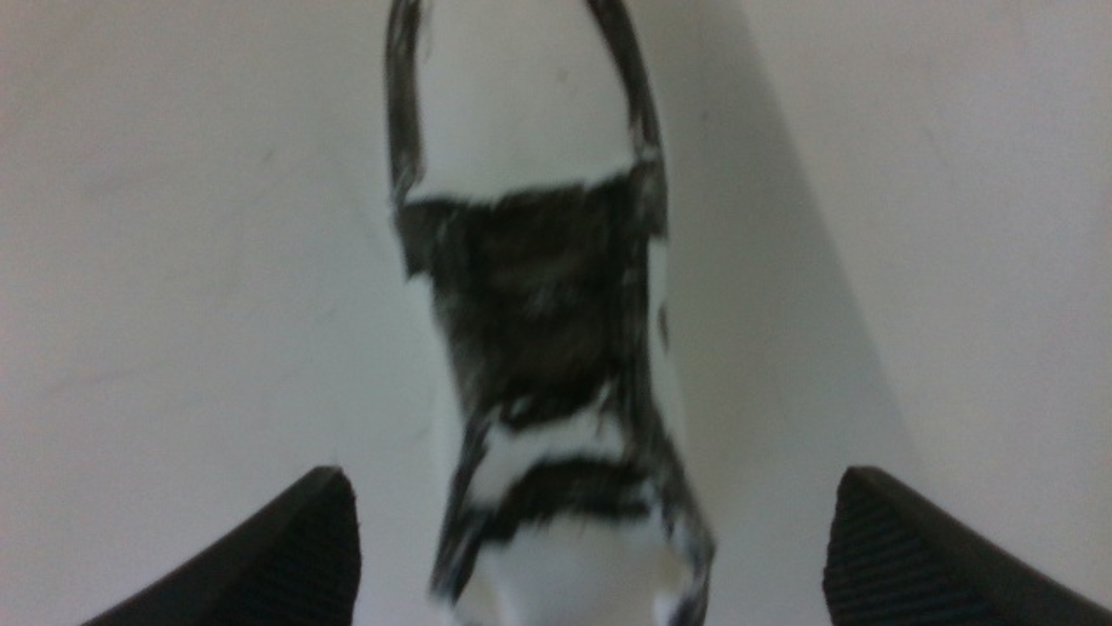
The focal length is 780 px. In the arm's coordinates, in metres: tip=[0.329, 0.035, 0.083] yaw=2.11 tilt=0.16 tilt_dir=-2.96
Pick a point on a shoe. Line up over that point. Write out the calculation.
Shoe: pixel (548, 348)
Going straight down, the gripper lands at: (592, 489)
Offset right in the picture ≈ -0.008 m
Offset up in the picture ≈ 0.024 m
Picture right, in the arm's axes = (cos(yaw), sin(yaw)) = (cos(2.11), sin(2.11)) = (-0.513, 0.858)
Picture up, in the arm's axes = (-sin(yaw), cos(yaw)) = (-0.858, -0.513)
Move = offset right * picture right + offset up * picture up = -0.008 * (-0.513, 0.858) + 0.024 * (-0.858, -0.513) = (-0.016, -0.019) m
New position = tip + move = (0.329, 0.035) + (-0.016, -0.019) = (0.313, 0.016) m
Distance to move = sqrt((-0.016)^2 + (-0.019)^2) = 0.025 m
Lined up before the move (within 0.02 m)? 0.025 >= 0.02, so no
